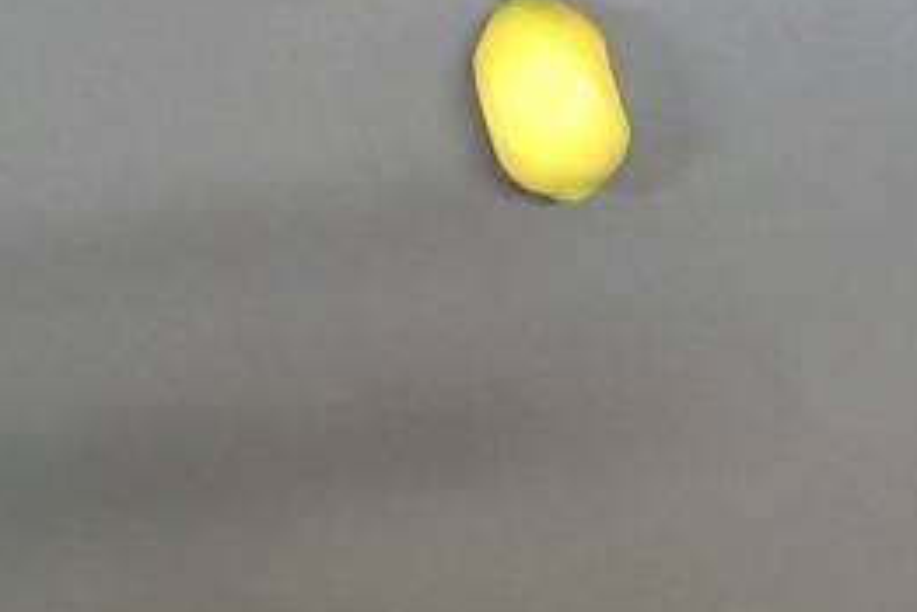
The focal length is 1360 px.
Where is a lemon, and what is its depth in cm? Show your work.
Location: (554, 117)
Edges: (485, 111), (613, 75)
Size in the image = √((613 - 485)² + (111 - 75)²) = 133 px
True size ≈ 5.5 cm
Distance from the camera = focal length · true size / size in the image = 1360 · 5.5 / 133 = 56.2 cm
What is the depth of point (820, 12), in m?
0.591
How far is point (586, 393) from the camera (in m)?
0.629
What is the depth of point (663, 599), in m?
0.650
